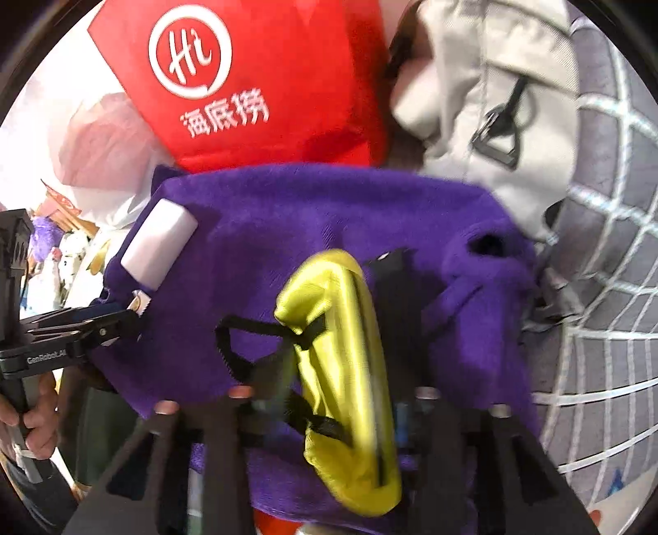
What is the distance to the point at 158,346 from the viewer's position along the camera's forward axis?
0.560 ft

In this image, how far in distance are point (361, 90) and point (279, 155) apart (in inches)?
3.38

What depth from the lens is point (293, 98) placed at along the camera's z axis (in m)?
0.14

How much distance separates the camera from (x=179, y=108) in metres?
0.15

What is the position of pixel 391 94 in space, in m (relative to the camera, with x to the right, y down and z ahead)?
(0.043, -0.140, 0.151)

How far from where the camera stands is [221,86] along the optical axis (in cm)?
12.9

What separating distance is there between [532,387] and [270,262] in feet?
0.62

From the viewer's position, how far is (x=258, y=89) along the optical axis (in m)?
0.13

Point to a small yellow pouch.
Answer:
(345, 378)

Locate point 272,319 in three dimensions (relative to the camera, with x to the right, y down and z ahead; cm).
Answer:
(-4.1, 2.6, 16.3)

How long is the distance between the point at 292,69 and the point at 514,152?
0.14 metres

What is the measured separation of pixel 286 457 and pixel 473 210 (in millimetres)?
186

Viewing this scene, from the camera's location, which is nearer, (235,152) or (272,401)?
(272,401)

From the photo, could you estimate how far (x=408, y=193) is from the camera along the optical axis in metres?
0.16

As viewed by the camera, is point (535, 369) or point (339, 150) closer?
point (535, 369)

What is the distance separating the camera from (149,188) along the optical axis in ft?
0.78

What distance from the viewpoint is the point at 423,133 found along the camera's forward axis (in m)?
0.15

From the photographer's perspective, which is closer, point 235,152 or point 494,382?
point 494,382
